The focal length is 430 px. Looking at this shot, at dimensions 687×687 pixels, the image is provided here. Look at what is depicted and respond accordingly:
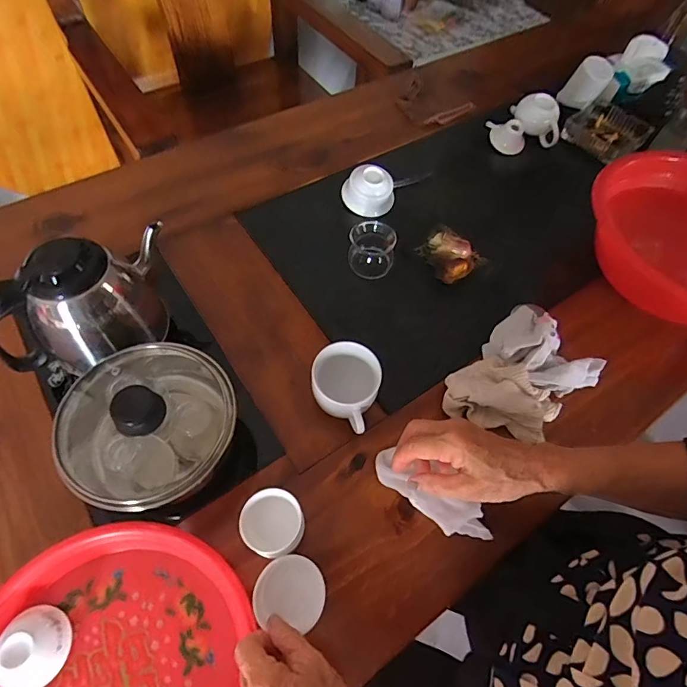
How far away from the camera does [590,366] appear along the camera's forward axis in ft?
1.742

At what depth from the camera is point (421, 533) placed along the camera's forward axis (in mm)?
453

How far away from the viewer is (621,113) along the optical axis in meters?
0.816

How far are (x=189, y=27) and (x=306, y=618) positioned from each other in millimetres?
1415

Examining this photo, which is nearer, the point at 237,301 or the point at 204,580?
the point at 204,580

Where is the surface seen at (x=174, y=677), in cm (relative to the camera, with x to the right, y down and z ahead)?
(-14.9, 29.5, 38.2)

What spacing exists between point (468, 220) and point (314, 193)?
268 millimetres

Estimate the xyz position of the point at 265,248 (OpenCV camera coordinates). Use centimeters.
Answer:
(-11.4, -13.9, 63.6)

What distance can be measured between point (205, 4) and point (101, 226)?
0.876 m

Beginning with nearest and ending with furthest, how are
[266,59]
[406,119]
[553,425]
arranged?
[553,425] < [406,119] < [266,59]

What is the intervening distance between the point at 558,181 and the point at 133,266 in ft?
2.408

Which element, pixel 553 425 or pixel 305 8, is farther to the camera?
pixel 305 8

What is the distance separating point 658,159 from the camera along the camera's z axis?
2.120 ft

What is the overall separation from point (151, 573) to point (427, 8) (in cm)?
159.1

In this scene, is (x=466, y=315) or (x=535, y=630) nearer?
(x=535, y=630)

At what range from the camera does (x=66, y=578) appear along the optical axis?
41.0 cm

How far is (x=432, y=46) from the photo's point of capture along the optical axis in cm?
123.6

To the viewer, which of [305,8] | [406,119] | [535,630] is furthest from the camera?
[305,8]

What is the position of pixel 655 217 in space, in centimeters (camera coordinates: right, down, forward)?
(46.9, -18.9, 64.8)

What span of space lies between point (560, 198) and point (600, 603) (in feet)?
2.288

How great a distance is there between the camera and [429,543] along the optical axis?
44.9 cm

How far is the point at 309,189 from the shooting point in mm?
713

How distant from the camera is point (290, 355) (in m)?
0.551
